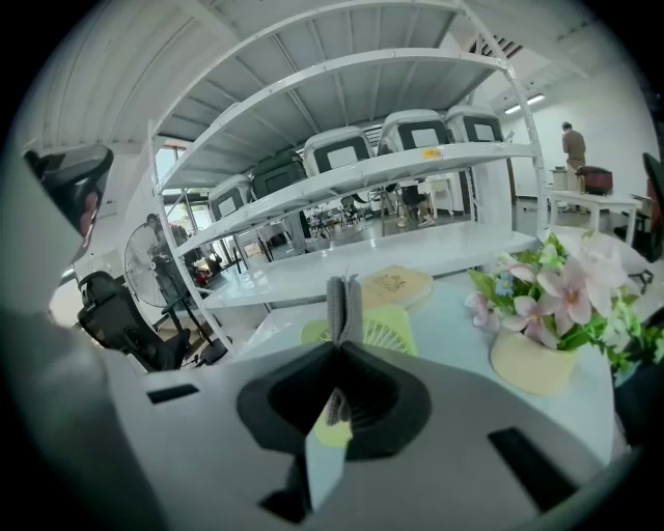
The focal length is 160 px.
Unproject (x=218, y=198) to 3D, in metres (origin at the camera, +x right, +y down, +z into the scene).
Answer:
(-0.676, -0.369, 0.722)

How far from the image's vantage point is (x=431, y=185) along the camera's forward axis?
268.8 cm

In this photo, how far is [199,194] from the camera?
370.7 centimetres

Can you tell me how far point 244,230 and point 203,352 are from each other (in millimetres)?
1386

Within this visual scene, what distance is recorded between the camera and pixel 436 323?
0.879ft

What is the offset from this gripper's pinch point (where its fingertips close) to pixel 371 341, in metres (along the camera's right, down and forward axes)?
(0.045, 0.034, 0.054)

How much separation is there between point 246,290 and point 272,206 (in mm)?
528

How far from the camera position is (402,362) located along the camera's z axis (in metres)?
0.070

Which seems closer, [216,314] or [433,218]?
[216,314]

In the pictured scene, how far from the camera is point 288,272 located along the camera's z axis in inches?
35.75

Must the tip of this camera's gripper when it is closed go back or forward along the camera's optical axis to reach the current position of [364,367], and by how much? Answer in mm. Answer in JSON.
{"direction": "back", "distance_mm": 32}

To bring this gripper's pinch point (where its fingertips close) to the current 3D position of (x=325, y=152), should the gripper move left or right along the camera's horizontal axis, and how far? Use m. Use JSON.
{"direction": "left", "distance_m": 0.047}

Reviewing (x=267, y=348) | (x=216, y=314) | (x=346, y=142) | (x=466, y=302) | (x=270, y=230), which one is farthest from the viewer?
(x=270, y=230)

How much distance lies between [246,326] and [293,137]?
1.917 m

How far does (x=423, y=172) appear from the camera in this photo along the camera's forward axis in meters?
0.880

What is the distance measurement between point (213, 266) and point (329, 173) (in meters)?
4.457

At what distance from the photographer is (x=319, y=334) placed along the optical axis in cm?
17.8

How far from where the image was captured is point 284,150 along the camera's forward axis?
38.05 inches

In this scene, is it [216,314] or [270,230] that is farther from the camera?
[270,230]

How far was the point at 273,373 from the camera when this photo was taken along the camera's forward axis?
0.060m

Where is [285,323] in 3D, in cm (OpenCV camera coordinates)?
(-43.7, 50.4, 123.6)

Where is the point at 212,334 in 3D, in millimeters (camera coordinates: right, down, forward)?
(-1689, 958, 1663)

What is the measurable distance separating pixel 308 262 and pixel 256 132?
81.8 centimetres

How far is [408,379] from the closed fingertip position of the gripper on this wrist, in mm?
64

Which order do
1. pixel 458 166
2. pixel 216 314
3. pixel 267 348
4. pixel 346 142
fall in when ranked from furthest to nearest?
pixel 216 314 > pixel 458 166 > pixel 346 142 > pixel 267 348

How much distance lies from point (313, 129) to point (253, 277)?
1.053 meters

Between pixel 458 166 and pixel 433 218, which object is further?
pixel 433 218
